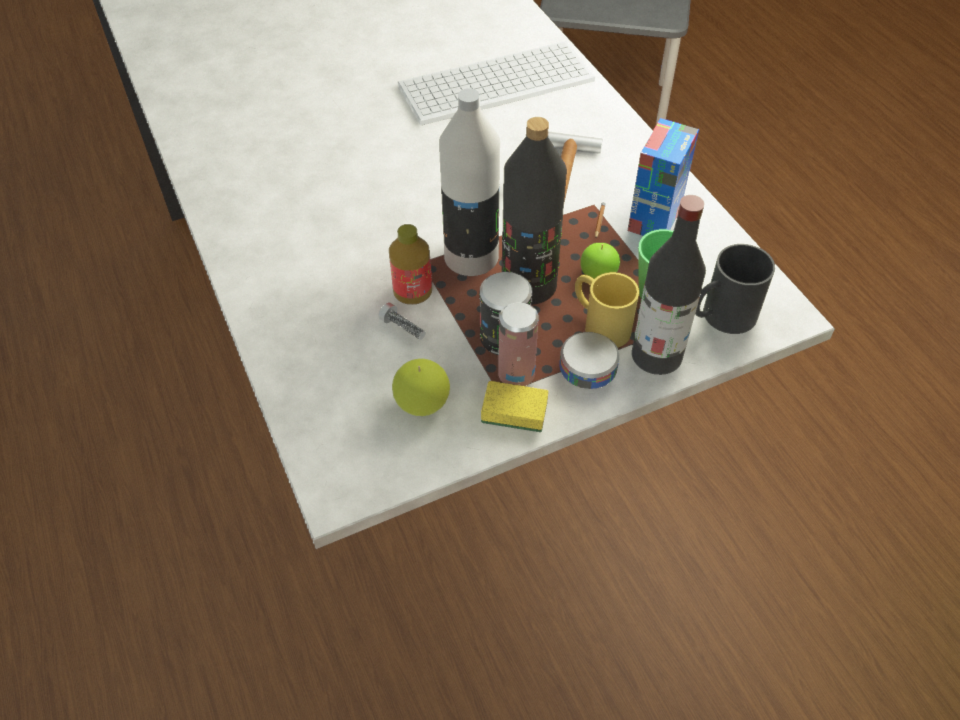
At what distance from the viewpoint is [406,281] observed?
4.632 ft

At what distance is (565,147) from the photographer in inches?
64.78

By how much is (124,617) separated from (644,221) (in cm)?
145.2

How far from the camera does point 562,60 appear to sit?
182.2 cm

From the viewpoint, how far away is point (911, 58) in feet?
11.120

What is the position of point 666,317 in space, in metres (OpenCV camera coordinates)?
(0.253, -0.058, 1.265)

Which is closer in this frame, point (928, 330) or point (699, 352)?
point (699, 352)

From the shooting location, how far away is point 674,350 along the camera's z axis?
4.338ft

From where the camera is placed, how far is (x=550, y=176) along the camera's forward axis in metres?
1.263

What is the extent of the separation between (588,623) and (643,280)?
97.0 centimetres

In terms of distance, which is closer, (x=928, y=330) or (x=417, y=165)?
(x=417, y=165)

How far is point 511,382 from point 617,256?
0.920 feet

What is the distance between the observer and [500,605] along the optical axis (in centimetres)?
210.5

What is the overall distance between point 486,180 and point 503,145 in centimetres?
37.3

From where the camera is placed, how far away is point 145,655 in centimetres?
203.8

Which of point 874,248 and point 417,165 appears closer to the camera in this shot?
point 417,165

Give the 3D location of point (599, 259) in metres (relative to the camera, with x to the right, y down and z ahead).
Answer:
(0.184, -0.155, 1.436)
